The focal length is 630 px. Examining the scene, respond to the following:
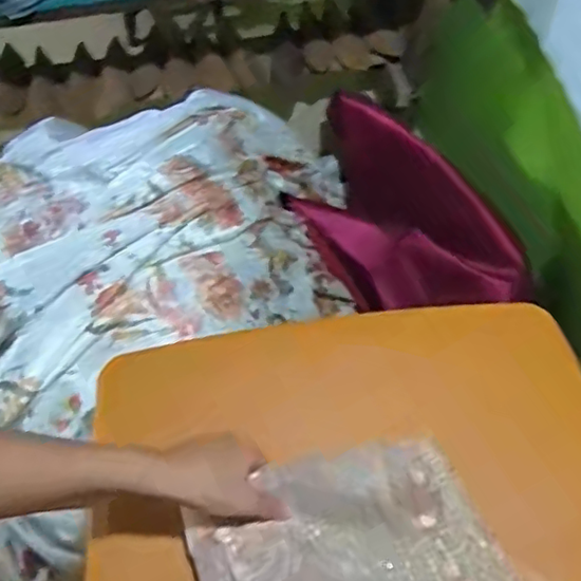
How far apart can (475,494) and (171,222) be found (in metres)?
0.497

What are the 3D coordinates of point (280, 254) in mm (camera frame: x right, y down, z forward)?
(-17, -57, 950)

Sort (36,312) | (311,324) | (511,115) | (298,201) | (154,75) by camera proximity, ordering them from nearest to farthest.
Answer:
(311,324) < (36,312) < (298,201) < (154,75) < (511,115)

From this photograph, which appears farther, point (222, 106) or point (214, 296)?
point (222, 106)

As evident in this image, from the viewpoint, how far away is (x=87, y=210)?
32.10 inches

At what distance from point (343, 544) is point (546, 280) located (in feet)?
2.973

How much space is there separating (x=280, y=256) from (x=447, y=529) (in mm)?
510

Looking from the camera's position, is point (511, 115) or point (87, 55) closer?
point (87, 55)

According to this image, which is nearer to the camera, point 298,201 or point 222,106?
point 222,106

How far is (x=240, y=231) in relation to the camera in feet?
2.951

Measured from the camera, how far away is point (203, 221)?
33.88 inches

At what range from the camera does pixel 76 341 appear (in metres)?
0.783

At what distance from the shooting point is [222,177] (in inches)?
35.93

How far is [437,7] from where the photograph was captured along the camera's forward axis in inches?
55.24

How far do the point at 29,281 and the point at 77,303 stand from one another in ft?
0.220

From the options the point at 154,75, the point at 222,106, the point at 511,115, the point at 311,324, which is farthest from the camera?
the point at 511,115

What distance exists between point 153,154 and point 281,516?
567mm

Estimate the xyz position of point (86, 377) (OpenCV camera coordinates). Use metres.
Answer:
(-0.255, 0.106, 0.787)

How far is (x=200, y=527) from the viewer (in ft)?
1.699

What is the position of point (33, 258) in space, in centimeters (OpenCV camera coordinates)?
(-32.8, -4.1, 78.1)

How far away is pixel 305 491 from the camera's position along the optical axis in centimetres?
52.5

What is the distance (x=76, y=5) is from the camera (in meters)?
1.099

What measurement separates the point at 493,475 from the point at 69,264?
565mm
